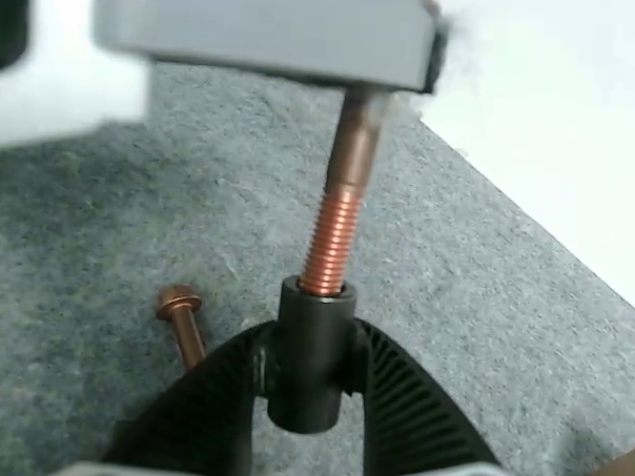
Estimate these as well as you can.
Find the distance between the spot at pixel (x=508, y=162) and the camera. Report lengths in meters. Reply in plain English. In this image, the depth of the spot at pixel (x=508, y=162) is roughly 0.447 meters.
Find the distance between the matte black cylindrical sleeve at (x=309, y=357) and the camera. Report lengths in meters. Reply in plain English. In this image, the depth of the matte black cylindrical sleeve at (x=309, y=357) is roughly 0.114 meters.
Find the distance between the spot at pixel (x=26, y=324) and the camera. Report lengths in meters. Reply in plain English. In this image, the depth of the spot at pixel (x=26, y=324) is roughly 0.193 meters.
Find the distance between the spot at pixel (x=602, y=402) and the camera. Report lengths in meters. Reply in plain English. In this image, the depth of the spot at pixel (x=602, y=402) is roughly 0.306 meters.
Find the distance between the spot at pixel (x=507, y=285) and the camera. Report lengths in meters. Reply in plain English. In this image, the depth of the spot at pixel (x=507, y=285) is roughly 0.352 meters.
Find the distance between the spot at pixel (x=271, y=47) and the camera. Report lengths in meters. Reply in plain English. In this image, the depth of the spot at pixel (x=271, y=47) is roughly 0.069 meters.
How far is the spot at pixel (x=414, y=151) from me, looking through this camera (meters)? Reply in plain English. In this image, the depth of the spot at pixel (x=414, y=151) is roughly 0.434 meters.
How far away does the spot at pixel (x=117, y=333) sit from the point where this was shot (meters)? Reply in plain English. The distance between the lens and the spot at pixel (x=117, y=333) is 0.205 meters.
